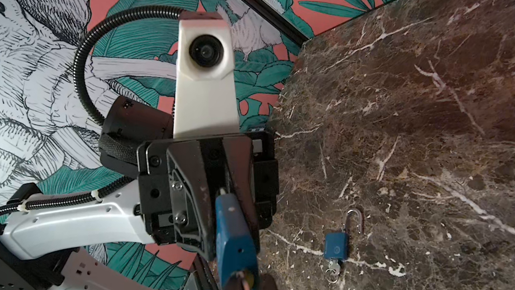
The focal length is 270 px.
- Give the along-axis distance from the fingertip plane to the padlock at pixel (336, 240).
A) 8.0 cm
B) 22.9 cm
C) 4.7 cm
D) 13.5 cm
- B
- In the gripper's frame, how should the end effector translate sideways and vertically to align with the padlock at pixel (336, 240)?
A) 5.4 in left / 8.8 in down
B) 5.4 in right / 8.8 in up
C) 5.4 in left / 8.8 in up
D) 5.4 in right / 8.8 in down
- D
